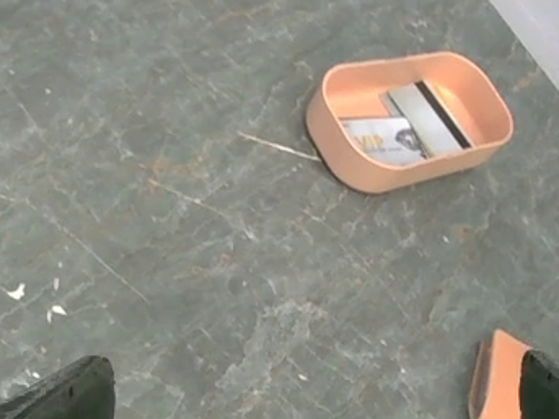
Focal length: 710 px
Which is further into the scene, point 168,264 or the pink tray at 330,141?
the pink tray at 330,141
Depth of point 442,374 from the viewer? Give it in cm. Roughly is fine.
around 50 cm
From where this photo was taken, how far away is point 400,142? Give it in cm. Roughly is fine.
around 60 cm
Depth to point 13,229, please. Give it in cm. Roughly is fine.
around 44 cm
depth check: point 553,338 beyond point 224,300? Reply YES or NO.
YES
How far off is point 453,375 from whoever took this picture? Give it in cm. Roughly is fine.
around 50 cm
